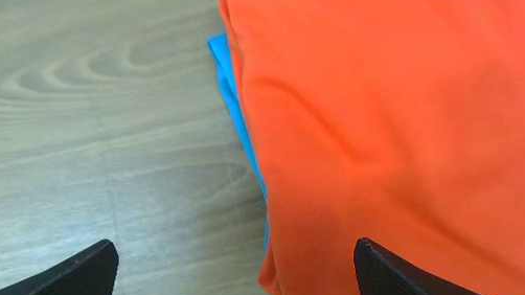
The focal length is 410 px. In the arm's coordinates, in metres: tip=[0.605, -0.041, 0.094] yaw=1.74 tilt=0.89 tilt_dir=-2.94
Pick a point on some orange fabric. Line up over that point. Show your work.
Orange fabric: pixel (408, 71)
Spot straight below the gripper: (245, 233)
Offset right in the picture ~ 0.080 m
Offset up in the picture ~ 0.079 m
Picture right, in the arm's axes = (cos(yaw), sin(yaw)) = (cos(1.74), sin(1.74)) = (-0.168, 0.986)
Picture up, in the arm's axes = (-sin(yaw), cos(yaw)) = (-0.986, -0.168)
Move = offset right * picture right + offset up * picture up = 0.080 * (-0.168, 0.986) + 0.079 * (-0.986, -0.168) = (-0.091, 0.066) m
Goal = tip + move = (0.605, -0.041) + (-0.091, 0.066) = (0.514, 0.025) m
Distance to move = sqrt((-0.091)**2 + 0.066**2) = 0.112 m
Lined up to begin with (within 0.02 m)? 0.112 >= 0.02, so no
